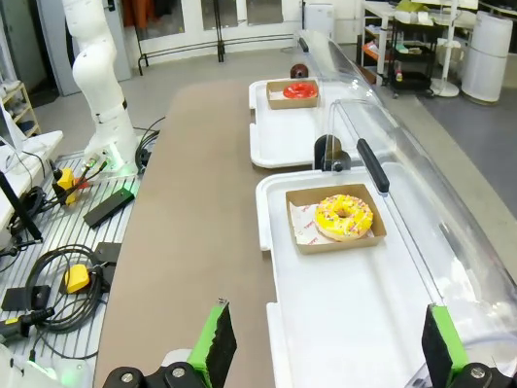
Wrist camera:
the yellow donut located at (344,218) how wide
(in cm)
Approximately 9.1 cm.
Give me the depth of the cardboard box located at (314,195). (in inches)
Estimated at 24.3 in.
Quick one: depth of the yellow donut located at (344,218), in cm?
57.0 cm.
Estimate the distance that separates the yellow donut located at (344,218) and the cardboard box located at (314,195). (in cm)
It comes to 7.8 cm.
